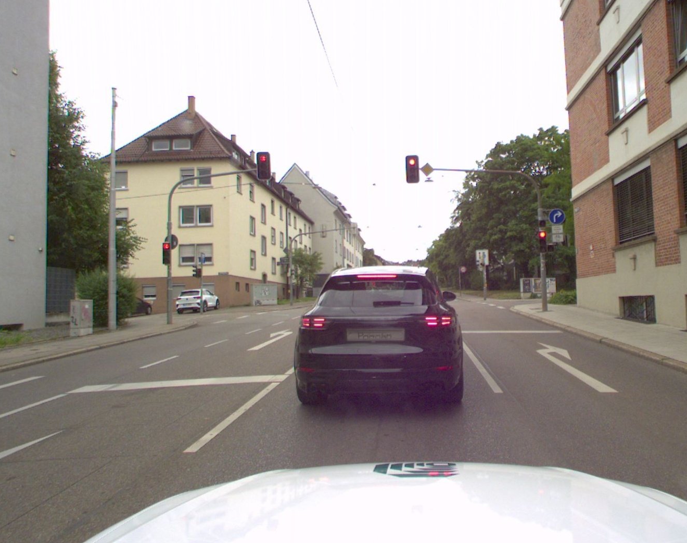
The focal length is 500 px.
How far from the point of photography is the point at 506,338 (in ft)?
38.8

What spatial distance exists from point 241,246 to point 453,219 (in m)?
22.6

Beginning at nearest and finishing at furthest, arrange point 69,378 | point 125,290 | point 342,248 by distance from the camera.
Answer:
1. point 69,378
2. point 125,290
3. point 342,248

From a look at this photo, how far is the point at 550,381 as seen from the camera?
6886 mm

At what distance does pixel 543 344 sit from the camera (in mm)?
10519

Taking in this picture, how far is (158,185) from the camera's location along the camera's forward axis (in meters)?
40.1

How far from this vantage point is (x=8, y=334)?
17.2 metres

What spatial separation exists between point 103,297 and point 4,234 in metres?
3.43

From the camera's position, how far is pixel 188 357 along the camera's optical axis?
36.3ft

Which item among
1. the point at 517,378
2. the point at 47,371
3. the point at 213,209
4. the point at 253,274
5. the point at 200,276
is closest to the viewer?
the point at 517,378

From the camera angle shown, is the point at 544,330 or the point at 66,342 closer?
the point at 544,330

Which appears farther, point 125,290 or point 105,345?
point 125,290

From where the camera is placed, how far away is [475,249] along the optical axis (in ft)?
140

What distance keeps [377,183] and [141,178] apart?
2085 centimetres

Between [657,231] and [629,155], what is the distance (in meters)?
2.74

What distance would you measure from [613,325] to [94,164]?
2107 centimetres

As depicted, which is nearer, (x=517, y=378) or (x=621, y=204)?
(x=517, y=378)

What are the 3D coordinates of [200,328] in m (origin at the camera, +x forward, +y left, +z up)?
(19.46, 5.11, -2.06)

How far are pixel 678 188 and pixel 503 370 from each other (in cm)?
738

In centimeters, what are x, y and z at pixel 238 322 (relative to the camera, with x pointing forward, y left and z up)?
(2157, 415, -208)

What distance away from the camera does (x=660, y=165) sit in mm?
11957

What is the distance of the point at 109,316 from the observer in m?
19.2

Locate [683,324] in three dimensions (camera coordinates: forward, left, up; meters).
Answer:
(11.07, -8.12, -1.26)
